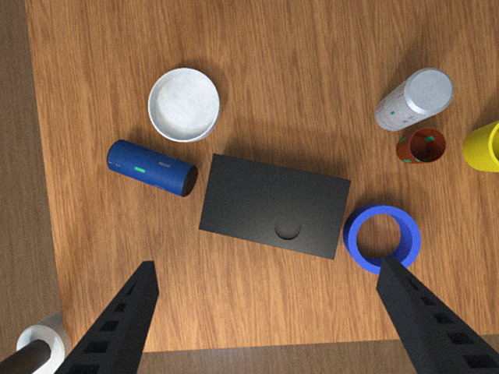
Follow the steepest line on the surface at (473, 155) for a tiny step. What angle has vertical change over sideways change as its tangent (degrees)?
86

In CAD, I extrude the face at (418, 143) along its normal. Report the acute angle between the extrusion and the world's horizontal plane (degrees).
90

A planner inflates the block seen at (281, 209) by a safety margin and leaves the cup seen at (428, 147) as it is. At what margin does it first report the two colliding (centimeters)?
8.5

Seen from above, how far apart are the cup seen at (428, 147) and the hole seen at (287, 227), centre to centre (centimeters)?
21.8

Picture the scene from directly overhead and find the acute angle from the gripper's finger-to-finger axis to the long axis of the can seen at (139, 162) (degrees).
20

